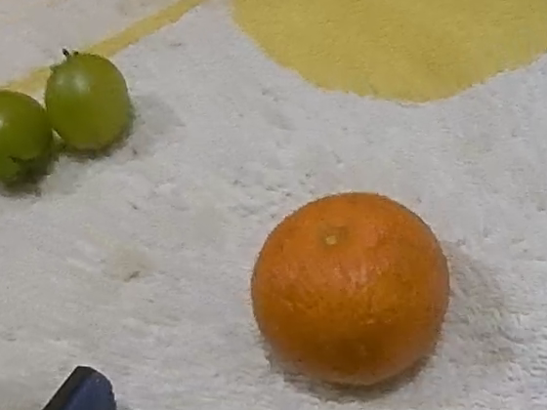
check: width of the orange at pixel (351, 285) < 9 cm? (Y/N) Y
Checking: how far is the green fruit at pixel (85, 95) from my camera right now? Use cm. ~16.3 cm
